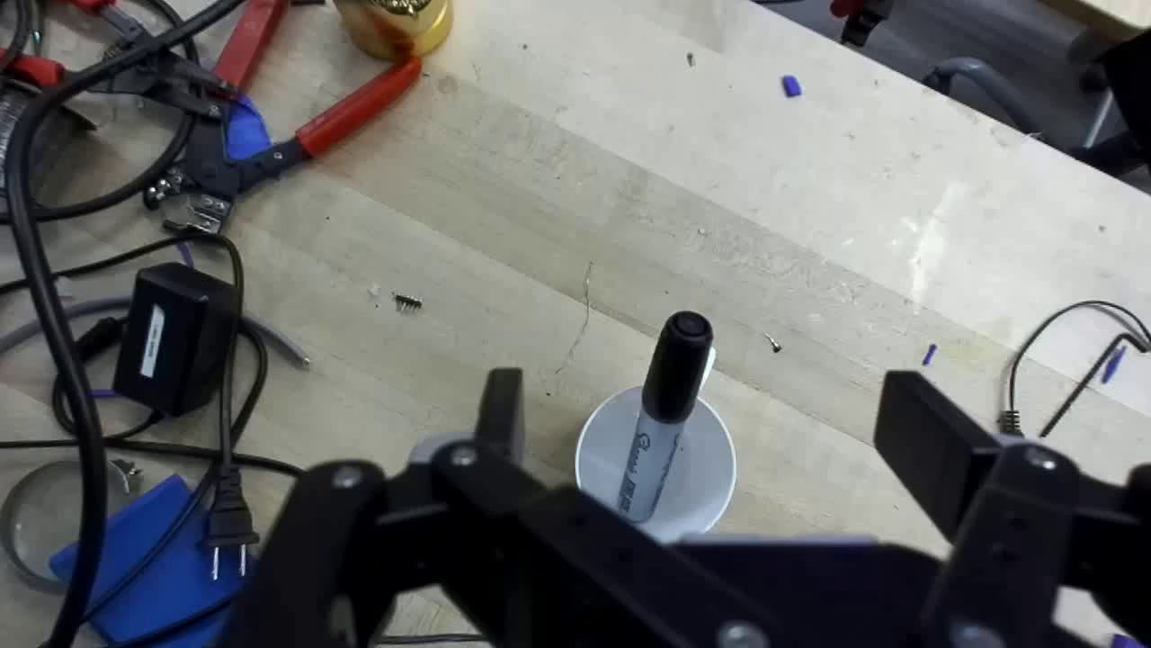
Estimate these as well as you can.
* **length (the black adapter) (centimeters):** 7
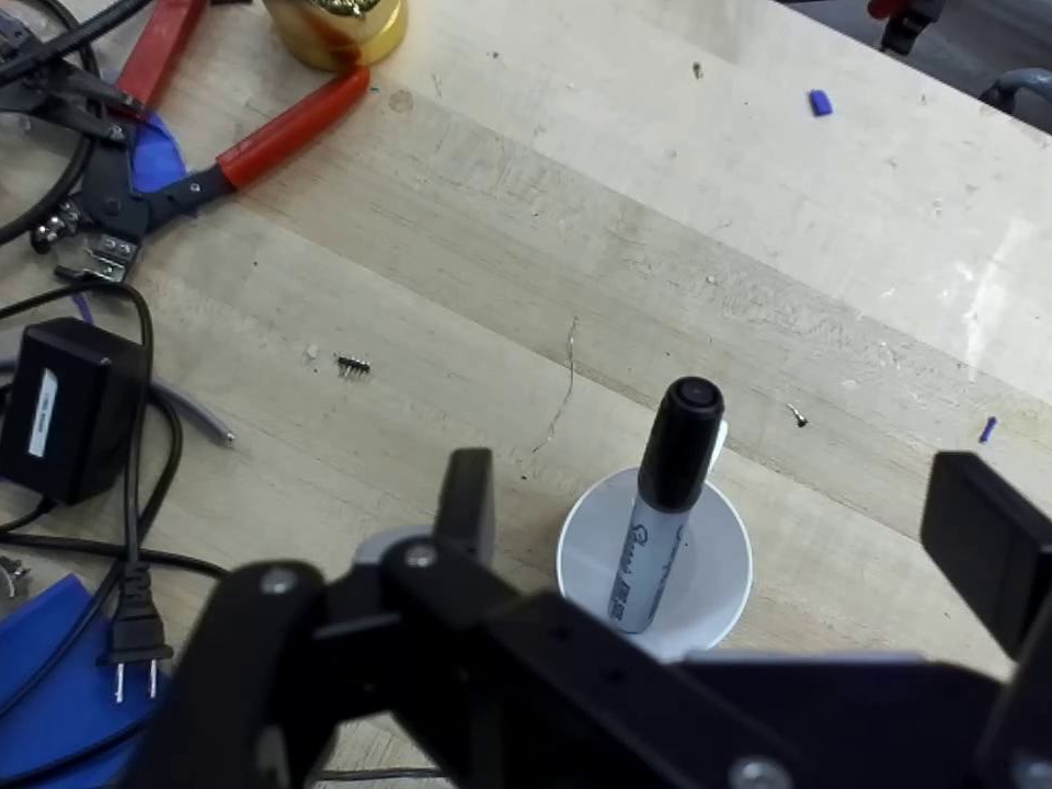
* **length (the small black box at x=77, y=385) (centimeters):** 7
